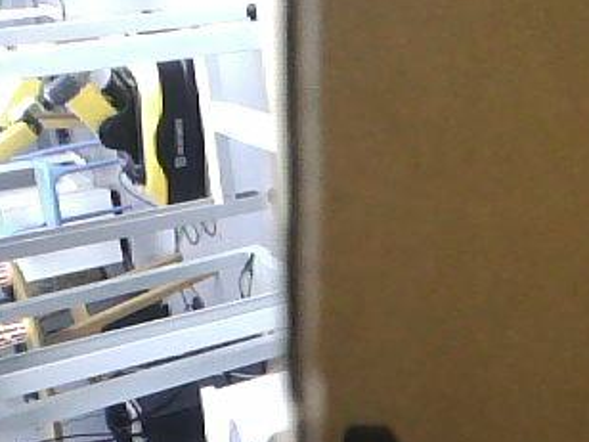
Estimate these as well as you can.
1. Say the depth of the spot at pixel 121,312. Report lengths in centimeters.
314 centimeters.
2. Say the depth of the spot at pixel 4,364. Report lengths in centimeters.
197 centimeters.
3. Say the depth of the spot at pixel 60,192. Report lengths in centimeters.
499 centimeters.
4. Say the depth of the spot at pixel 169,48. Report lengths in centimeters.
195 centimeters.
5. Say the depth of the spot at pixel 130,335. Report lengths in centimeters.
206 centimeters.
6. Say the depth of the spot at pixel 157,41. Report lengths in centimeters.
193 centimeters.
